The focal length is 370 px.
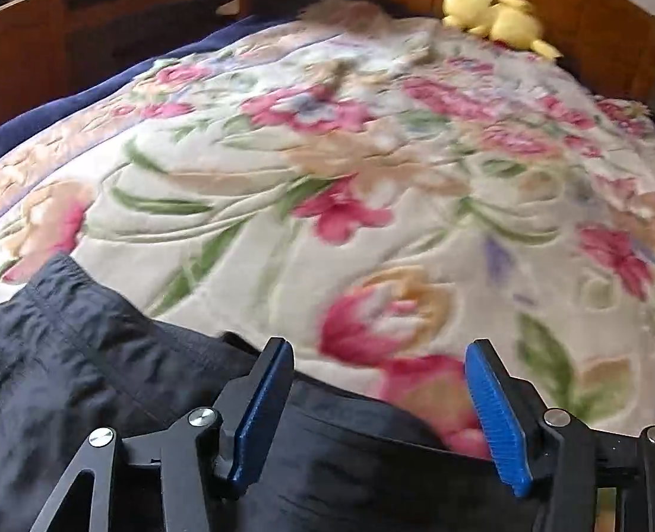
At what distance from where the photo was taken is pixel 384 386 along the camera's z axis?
227 millimetres

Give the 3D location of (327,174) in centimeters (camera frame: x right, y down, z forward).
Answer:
(-0.1, -9.8, 38.8)

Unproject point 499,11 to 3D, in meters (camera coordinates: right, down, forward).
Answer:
(0.586, -0.926, 0.975)

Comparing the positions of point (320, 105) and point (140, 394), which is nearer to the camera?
point (140, 394)

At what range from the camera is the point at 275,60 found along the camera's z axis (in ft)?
2.235

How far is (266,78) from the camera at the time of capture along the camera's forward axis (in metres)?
0.595

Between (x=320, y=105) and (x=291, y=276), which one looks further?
(x=320, y=105)

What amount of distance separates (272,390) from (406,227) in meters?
0.273

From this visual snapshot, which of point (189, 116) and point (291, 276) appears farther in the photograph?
point (189, 116)

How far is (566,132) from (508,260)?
54.6 centimetres

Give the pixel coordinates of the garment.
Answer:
[85, 383]

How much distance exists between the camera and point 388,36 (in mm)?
978

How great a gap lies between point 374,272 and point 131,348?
19.4 cm

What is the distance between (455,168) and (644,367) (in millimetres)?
329

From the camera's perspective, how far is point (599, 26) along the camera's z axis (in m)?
0.957

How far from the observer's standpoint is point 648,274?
33.8cm

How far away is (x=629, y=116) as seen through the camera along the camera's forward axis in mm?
905

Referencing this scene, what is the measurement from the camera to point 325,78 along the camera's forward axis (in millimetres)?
608
